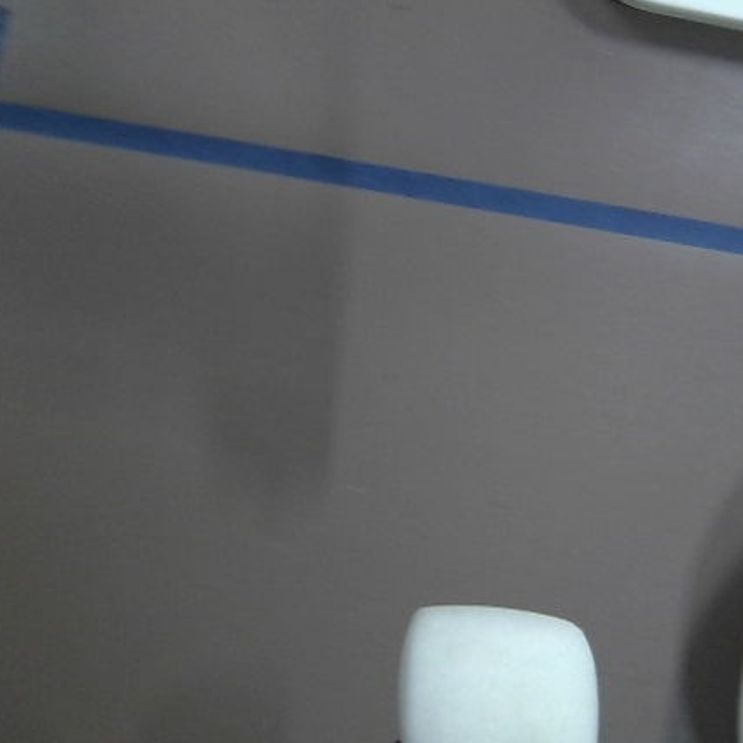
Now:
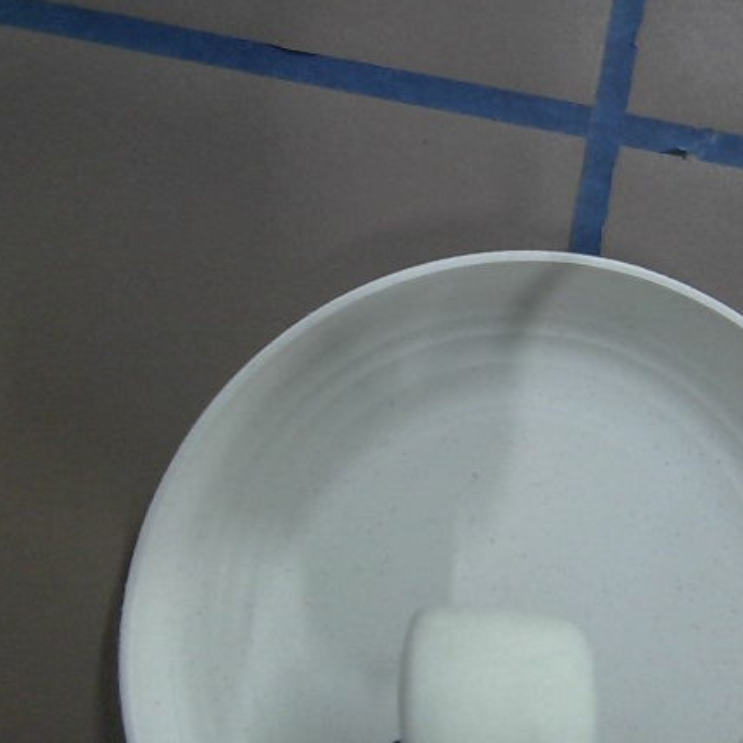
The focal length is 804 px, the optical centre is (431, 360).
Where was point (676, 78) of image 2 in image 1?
out of view
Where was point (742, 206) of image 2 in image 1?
out of view
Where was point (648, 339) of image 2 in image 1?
out of view
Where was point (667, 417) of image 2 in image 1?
out of view
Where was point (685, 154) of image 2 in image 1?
out of view
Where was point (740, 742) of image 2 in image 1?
out of view
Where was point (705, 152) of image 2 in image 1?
out of view
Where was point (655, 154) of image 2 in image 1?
out of view
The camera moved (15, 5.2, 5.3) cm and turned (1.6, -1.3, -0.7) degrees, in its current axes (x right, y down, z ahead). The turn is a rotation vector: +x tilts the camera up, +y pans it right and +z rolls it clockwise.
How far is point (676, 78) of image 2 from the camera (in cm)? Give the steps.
Same point in image 1: out of view, so can't triangulate
Depth by eye ≈ 24.2 cm
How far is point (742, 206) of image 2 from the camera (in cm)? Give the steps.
Same point in image 1: out of view, so can't triangulate
Depth by eye ≈ 24.0 cm
